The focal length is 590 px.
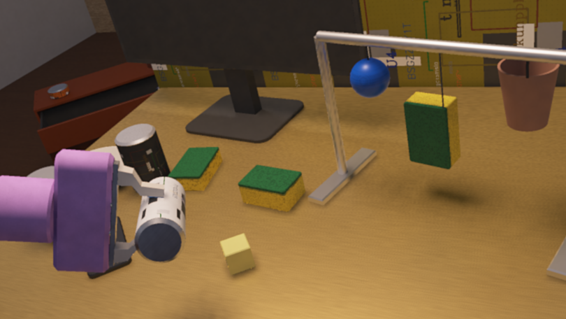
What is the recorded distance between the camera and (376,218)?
34.86 inches

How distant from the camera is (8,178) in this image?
64.3 cm

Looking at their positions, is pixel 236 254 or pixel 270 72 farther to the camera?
pixel 270 72

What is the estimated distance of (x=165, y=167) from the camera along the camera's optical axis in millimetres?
1075

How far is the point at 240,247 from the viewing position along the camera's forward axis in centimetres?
83.0

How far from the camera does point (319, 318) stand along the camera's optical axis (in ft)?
2.43

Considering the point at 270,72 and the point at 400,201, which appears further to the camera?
the point at 270,72

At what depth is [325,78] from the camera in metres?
0.89

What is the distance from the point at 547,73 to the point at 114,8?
92.9 cm

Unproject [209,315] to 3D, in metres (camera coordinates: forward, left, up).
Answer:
(0.782, 0.096, -0.206)

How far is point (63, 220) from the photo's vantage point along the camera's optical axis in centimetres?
64.9

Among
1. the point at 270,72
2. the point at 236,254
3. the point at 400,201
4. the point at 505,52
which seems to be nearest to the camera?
the point at 505,52

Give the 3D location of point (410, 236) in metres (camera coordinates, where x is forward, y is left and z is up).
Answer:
(0.836, -0.180, -0.109)

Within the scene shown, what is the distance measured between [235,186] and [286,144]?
0.15 meters

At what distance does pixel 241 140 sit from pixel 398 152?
319 mm

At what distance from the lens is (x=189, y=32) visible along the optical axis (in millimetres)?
1204

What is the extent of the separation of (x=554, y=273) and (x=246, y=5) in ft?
2.25
